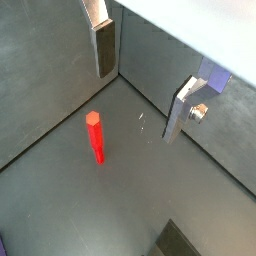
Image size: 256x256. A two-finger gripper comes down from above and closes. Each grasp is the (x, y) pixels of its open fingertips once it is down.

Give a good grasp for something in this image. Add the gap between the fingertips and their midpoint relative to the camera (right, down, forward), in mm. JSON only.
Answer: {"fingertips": [[82, 137], [108, 129]], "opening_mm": 44, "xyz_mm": [-50, 6, 266]}

